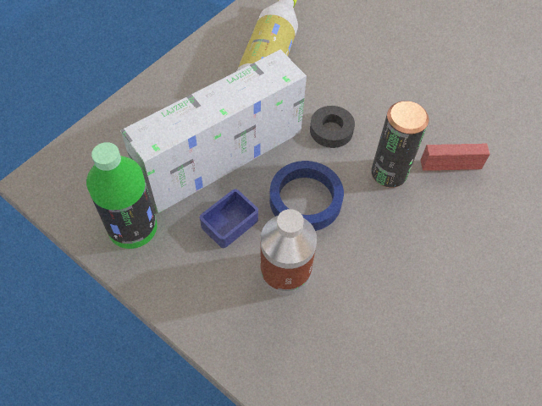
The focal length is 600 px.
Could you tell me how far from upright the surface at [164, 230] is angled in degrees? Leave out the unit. 90
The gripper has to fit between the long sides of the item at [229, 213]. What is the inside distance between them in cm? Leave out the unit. 4.2
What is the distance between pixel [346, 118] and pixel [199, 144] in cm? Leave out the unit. 25.0
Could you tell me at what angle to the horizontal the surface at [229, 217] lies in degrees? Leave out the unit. 0
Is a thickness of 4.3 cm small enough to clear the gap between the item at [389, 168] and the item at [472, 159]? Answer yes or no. no
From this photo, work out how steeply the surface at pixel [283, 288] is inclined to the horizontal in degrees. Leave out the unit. 90
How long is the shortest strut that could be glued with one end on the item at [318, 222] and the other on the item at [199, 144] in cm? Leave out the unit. 4.8
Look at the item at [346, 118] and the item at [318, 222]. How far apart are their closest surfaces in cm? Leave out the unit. 4.8
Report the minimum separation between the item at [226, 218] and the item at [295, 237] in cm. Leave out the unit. 4.7
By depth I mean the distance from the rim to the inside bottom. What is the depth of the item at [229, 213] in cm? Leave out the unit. 2.2
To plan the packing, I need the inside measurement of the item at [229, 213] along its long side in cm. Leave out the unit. 6.0
